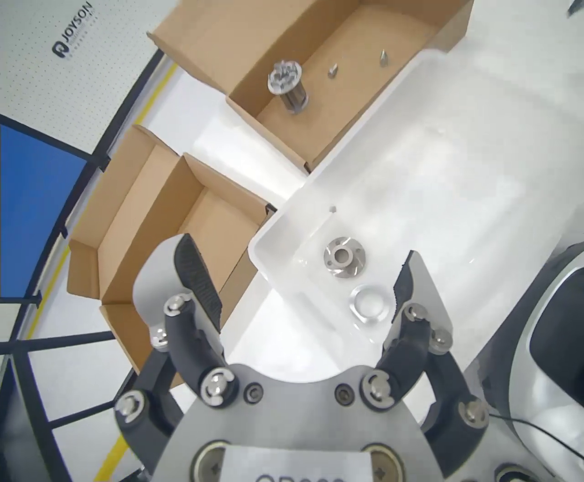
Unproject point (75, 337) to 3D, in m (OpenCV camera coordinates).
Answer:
(-0.471, 0.211, 0.452)

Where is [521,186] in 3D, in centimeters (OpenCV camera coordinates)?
(27.1, -6.5, 23.4)

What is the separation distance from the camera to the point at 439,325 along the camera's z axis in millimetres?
83

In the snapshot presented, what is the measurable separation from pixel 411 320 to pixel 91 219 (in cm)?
66.0

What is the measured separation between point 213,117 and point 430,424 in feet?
1.76

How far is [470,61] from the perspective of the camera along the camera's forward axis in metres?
0.27

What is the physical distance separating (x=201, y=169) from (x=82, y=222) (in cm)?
36.5

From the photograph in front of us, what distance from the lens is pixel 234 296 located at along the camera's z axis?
1.114ft

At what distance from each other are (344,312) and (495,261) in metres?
0.18

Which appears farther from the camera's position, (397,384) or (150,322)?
(150,322)

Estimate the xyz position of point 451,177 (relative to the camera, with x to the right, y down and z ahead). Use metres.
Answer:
(0.205, -0.082, 0.266)

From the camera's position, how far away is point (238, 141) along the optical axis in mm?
408

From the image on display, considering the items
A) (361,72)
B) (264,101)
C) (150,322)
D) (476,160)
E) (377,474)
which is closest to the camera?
(377,474)

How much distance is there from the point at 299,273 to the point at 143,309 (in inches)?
9.80

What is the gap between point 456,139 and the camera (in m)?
0.27

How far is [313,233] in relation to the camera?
0.33 meters

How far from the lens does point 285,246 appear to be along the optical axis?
304 mm

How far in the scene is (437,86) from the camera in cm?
25.9

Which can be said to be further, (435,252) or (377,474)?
(435,252)

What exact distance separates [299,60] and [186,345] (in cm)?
47.5

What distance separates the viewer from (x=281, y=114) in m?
0.39

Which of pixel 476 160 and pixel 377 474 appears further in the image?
pixel 476 160

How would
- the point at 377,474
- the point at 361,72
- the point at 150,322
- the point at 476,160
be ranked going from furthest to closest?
1. the point at 361,72
2. the point at 476,160
3. the point at 150,322
4. the point at 377,474
